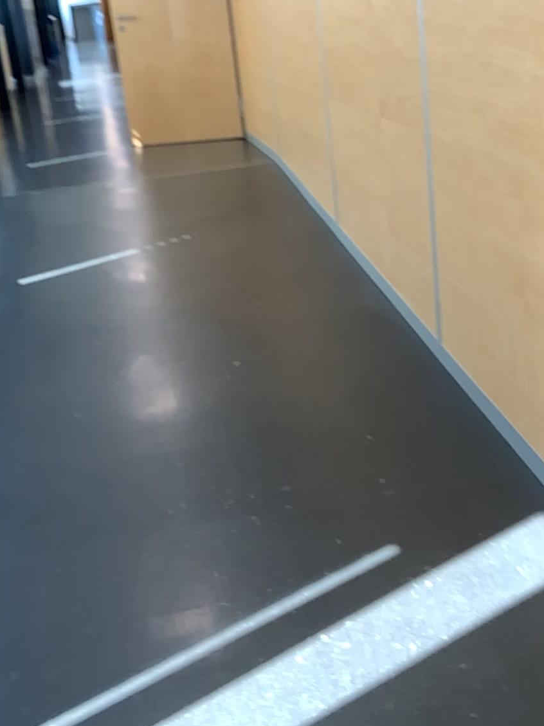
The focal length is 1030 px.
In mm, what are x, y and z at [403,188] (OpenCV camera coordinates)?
(499, -663, 3901)

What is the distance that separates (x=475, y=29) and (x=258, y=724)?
198 cm

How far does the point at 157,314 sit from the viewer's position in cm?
457

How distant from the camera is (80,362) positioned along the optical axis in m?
4.14

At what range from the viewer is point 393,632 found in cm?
252

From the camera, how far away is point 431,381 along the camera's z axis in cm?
373

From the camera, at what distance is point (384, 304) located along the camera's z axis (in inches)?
176

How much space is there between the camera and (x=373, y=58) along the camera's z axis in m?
4.05

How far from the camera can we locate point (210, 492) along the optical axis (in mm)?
3166

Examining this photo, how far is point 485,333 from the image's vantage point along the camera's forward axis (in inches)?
130

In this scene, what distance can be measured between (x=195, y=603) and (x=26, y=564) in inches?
21.0

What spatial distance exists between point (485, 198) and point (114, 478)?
1446mm

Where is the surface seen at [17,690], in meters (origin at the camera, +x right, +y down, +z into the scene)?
(-0.59, 0.76, 2.45)

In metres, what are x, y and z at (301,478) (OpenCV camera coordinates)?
(0.09, 0.35, 3.19)

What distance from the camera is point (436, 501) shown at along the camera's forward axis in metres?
3.01
